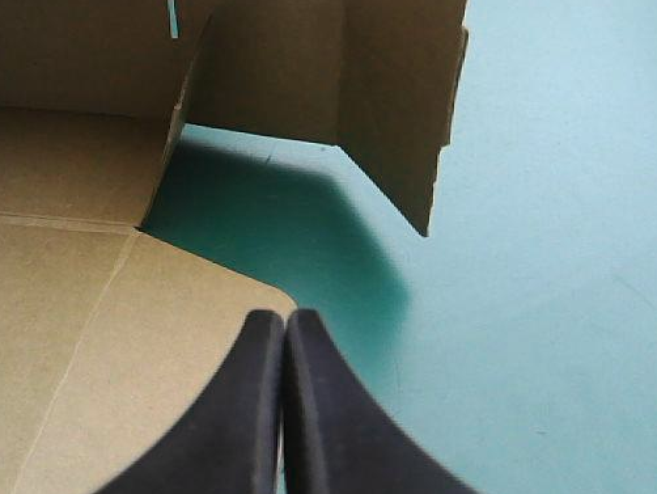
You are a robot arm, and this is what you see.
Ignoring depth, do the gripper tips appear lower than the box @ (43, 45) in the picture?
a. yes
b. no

a

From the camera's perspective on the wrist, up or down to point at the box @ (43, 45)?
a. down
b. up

b

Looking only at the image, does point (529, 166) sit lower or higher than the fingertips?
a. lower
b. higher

b

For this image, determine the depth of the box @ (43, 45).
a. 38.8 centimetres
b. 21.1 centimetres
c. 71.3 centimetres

a

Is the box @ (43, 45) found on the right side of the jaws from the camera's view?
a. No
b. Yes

a

